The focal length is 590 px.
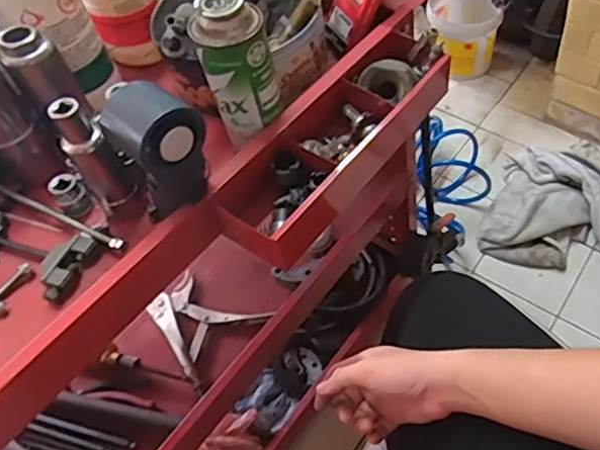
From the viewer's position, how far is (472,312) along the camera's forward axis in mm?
649

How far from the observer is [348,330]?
1.129m

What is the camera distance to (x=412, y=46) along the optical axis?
2.212ft

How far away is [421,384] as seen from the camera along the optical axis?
0.556m

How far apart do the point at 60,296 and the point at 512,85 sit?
1.403m

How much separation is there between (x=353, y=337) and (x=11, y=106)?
706 millimetres

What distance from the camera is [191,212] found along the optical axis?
57.6 centimetres

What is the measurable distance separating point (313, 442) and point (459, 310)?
591 millimetres

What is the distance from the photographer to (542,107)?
5.054 feet

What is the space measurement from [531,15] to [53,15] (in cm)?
132.1

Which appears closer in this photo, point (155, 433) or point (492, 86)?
point (155, 433)

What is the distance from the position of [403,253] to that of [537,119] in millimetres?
675

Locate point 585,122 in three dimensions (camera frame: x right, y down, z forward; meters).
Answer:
(0.753, -0.268, 1.445)

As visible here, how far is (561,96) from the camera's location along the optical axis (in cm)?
144.0

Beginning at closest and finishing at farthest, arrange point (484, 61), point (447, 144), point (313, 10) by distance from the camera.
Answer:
point (313, 10) < point (447, 144) < point (484, 61)

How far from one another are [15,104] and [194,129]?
0.789 ft

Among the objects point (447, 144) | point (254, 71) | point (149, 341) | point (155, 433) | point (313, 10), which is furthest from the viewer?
point (447, 144)

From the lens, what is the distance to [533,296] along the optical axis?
4.061 ft

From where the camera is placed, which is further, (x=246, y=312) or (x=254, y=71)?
(x=246, y=312)

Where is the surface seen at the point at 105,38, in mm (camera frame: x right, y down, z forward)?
(-229, -228, 760)

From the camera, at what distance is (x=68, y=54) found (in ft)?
2.209

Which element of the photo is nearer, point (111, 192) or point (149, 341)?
point (111, 192)

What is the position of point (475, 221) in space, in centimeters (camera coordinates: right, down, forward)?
(41.3, -0.7, 134.0)
